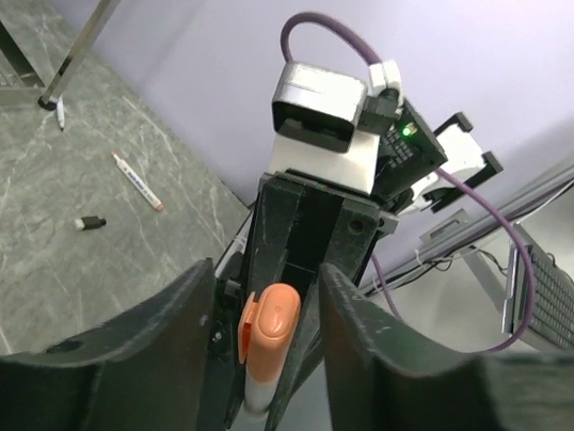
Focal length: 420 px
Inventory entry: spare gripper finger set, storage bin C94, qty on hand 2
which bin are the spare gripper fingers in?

The spare gripper fingers are in bin C94.

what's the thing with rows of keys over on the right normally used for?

It's a keyboard, normally used for typing into a computer.

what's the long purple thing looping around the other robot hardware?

A cable

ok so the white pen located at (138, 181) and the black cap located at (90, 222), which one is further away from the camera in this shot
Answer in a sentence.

The white pen is further away.

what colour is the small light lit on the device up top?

The light is green.

